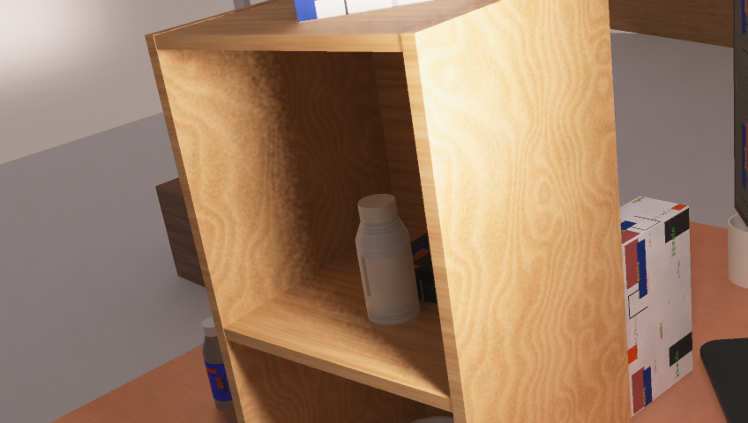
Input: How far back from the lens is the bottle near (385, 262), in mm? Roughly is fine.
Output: About 696mm
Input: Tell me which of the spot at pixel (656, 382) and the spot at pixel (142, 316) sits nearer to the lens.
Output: The spot at pixel (656, 382)
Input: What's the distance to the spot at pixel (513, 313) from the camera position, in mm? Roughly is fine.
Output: About 634mm
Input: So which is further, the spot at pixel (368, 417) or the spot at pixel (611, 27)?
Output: The spot at pixel (611, 27)
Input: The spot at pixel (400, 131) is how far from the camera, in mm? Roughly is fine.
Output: About 871mm
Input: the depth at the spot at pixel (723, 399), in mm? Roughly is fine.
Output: About 973mm
